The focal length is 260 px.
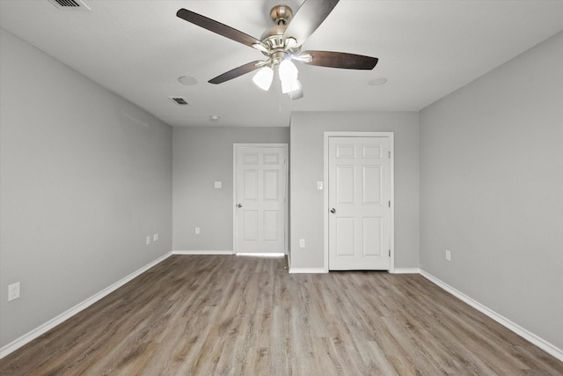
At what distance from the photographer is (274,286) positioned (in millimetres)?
3271

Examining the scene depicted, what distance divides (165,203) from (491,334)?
15.2 feet

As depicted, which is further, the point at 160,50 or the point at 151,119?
the point at 151,119

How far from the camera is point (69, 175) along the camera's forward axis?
2502 millimetres

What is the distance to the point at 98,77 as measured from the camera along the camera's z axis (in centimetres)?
272

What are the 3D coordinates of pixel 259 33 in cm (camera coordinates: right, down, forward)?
(-16, -116, 194)

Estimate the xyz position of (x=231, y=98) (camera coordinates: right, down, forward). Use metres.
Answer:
(-0.64, -1.15, 3.31)

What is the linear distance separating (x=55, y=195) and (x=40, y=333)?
1170 mm

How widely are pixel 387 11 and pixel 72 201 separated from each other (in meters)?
3.15

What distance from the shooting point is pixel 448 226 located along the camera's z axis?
3.20m

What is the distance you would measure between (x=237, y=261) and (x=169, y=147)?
241cm

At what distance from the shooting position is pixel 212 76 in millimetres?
2670

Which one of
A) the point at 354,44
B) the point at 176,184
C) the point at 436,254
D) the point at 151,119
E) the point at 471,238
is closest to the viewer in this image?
the point at 354,44

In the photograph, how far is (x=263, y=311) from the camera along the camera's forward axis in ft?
8.56

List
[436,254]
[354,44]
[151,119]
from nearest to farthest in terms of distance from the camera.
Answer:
[354,44] → [436,254] → [151,119]

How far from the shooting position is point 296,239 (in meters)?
3.84

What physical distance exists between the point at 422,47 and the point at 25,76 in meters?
3.23

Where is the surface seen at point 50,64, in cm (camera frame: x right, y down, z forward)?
(-204, -109, 228)

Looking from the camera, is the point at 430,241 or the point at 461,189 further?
the point at 430,241

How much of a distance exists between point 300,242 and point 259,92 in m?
2.16

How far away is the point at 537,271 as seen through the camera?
6.91 ft

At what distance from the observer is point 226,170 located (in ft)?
16.1

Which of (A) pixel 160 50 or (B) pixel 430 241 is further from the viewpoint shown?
(B) pixel 430 241
